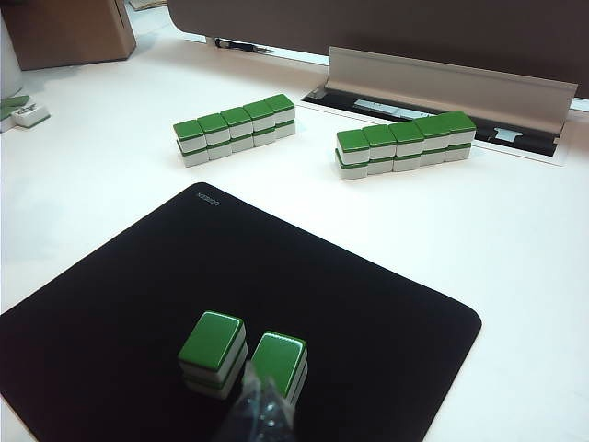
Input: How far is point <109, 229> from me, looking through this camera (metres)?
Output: Its depth is about 0.479 metres.
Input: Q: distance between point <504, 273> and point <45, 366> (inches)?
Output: The distance is about 16.2 inches.
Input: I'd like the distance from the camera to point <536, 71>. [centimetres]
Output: 58.3 centimetres.
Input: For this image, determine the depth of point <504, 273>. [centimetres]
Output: Estimated at 39.3 centimetres.
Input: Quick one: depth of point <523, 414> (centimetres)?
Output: It's about 29.8 centimetres away.
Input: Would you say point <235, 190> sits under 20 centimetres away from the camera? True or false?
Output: false
